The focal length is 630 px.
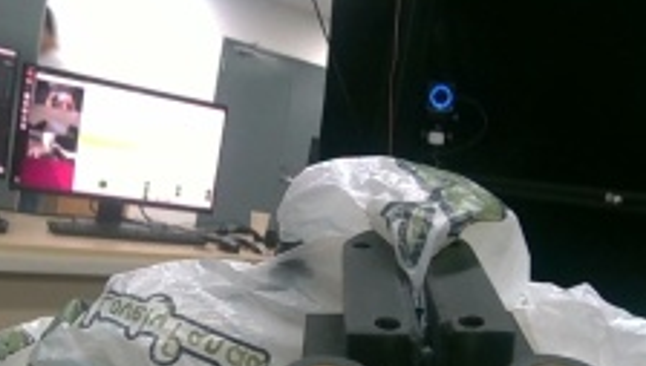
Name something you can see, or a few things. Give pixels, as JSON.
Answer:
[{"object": "printed bag", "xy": [402, 206]}]

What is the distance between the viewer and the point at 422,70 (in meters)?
1.643

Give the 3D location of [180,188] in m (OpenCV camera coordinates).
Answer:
(-0.454, 0.022, 2.011)

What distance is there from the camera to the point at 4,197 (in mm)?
2055

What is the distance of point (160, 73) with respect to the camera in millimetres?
4781

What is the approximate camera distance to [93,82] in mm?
1858

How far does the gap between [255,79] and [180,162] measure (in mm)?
3302

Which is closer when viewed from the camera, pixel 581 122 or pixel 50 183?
pixel 581 122

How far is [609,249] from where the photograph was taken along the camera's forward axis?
1250 millimetres

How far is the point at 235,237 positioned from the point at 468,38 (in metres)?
0.951

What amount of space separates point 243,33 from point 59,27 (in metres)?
1.379

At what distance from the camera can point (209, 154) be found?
205.5 centimetres

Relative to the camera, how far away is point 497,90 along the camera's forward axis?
1.557 m

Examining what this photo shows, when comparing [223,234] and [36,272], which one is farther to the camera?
[223,234]

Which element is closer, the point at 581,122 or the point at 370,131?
the point at 581,122

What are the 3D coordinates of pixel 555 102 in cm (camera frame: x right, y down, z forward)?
(52.6, -18.1, 143.0)

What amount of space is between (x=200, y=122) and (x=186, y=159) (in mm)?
129

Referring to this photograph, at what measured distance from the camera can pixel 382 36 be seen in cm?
160.8
